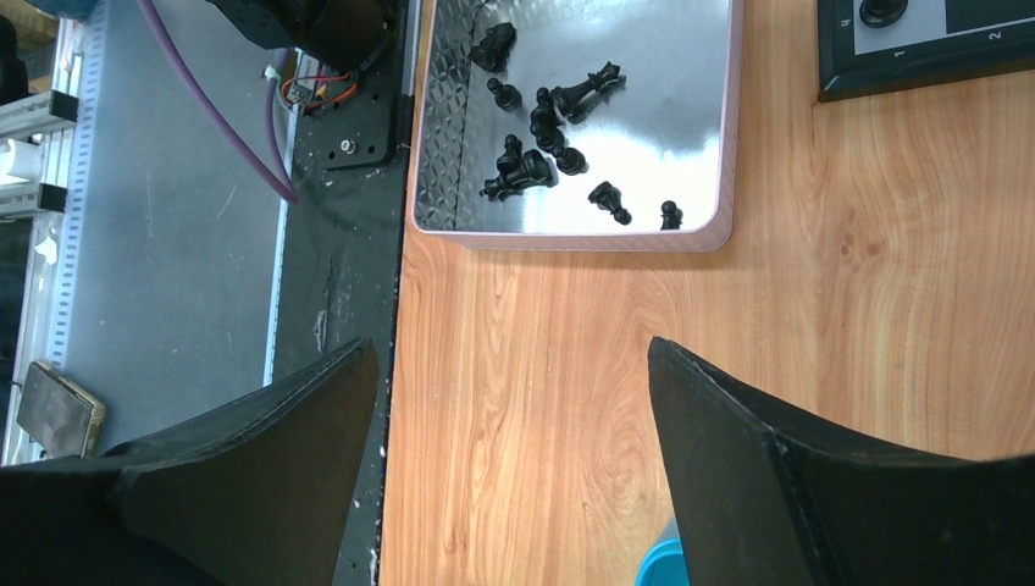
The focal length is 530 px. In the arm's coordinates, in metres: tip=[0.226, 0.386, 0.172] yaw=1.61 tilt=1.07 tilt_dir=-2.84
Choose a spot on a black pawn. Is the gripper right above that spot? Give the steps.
Black pawn: pixel (605, 195)
Going straight down, the gripper lands at: (626, 358)
Error right in the picture: about -0.005 m
Error up in the picture: about 0.089 m
Picture right, in the arm's axes = (cos(yaw), sin(yaw)) = (cos(1.61), sin(1.61)) = (-0.039, 0.999)
Picture up, in the arm's axes = (-sin(yaw), cos(yaw)) = (-0.999, -0.039)
Move = error right * picture right + error up * picture up = -0.005 * (-0.039, 0.999) + 0.089 * (-0.999, -0.039) = (-0.089, -0.008) m
New position = tip + move = (0.226, 0.386) + (-0.089, -0.008) = (0.137, 0.378) m
Distance to move = sqrt((-0.089)^2 + (-0.008)^2) = 0.089 m
Lined up (within 0.02 m)? 0.089 >= 0.02, so no
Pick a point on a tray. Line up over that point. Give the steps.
Tray: pixel (656, 139)
Going straight down, the gripper lands at: (626, 358)
Error right in the picture: about 0.023 m
Error up in the picture: about 0.121 m
Picture right, in the arm's axes = (cos(yaw), sin(yaw)) = (cos(1.61), sin(1.61)) = (-0.039, 0.999)
Picture up, in the arm's axes = (-sin(yaw), cos(yaw)) = (-0.999, -0.039)
Move = error right * picture right + error up * picture up = 0.023 * (-0.039, 0.999) + 0.121 * (-0.999, -0.039) = (-0.122, 0.018) m
New position = tip + move = (0.226, 0.386) + (-0.122, 0.018) = (0.104, 0.404) m
Distance to move = sqrt((-0.122)^2 + 0.018^2) = 0.123 m
Lined up before moving (within 0.02 m)? 0.123 >= 0.02, so no
